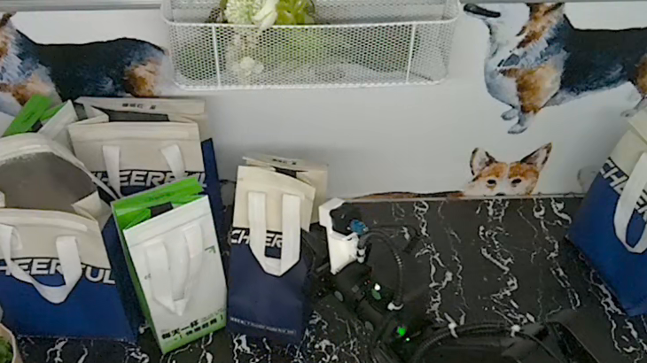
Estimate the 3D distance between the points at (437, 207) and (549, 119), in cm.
24.4
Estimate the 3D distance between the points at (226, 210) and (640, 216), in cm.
63.2
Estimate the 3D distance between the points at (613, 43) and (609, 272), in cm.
36.1
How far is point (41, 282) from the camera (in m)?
0.944
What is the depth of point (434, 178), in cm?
125.9
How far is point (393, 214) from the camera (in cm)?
123.1
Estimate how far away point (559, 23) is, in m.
1.021
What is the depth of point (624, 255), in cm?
101.9
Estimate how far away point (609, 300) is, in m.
1.098
